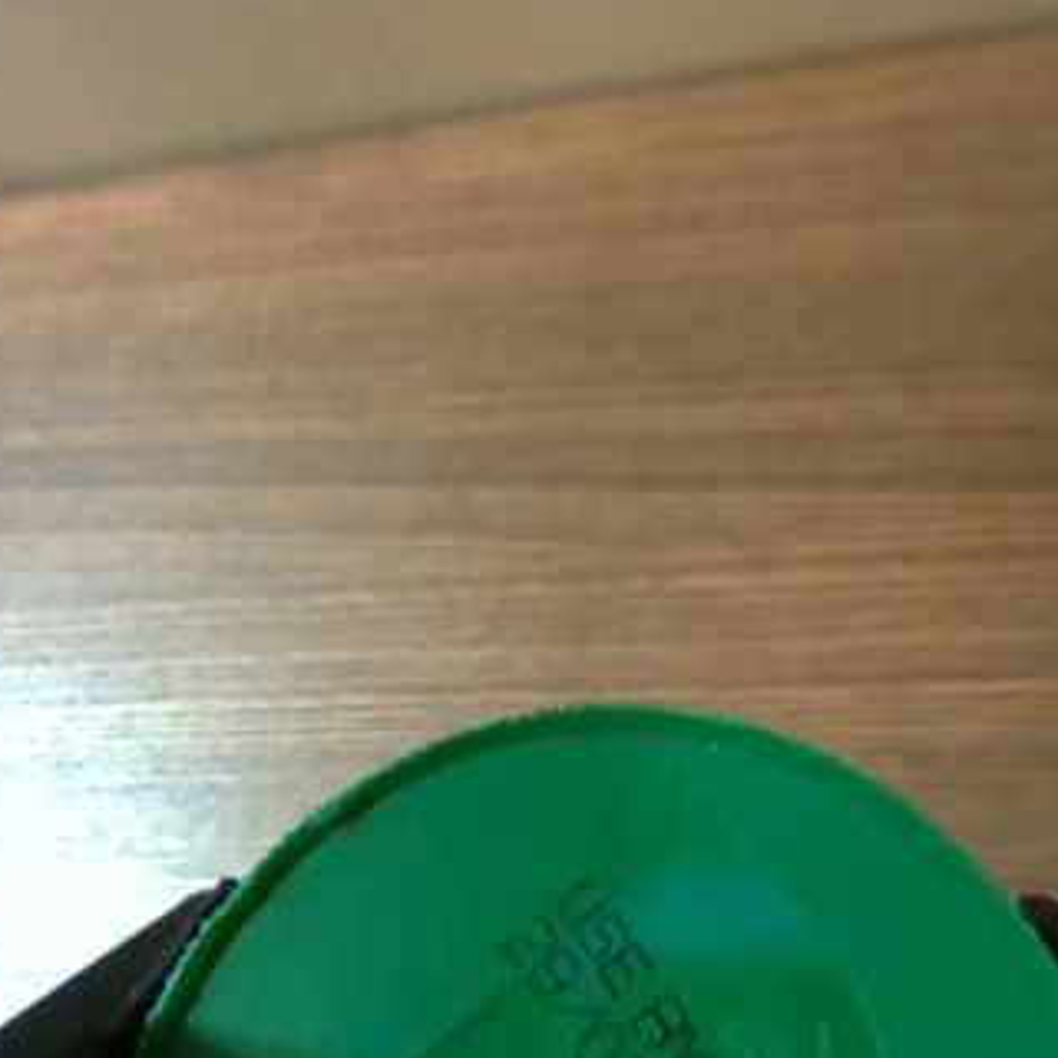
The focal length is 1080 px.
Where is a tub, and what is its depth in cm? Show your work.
Position in the image: (623, 953)
Edges: (206, 930), (1033, 930)
Size in pixels = 1033 - 206 = 827 px
Real size ≈ 5.6 cm
Depth = focal length · real size / size in pixels = 1080 · 5.6 / 827 = 7.3 cm
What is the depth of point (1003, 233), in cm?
26.9
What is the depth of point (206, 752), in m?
0.27
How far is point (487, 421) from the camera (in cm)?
28.1
